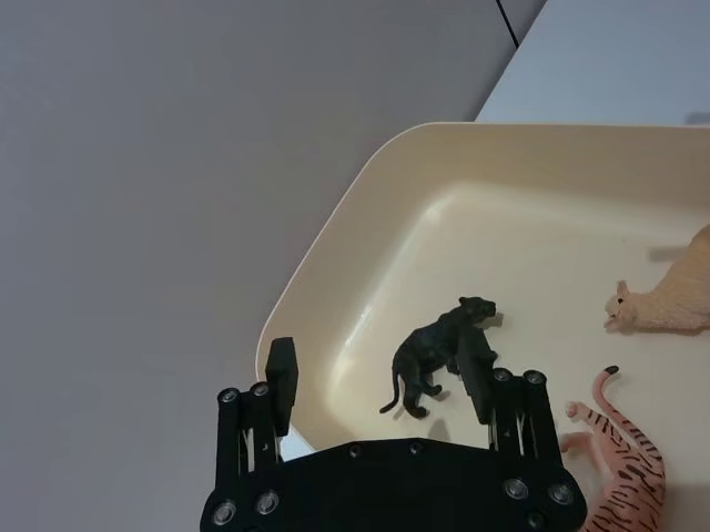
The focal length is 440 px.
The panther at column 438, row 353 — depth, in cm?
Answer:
Its depth is about 30.9cm.
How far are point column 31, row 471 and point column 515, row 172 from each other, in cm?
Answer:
Around 37.6cm.
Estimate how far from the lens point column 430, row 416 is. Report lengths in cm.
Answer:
Its depth is about 30.6cm.
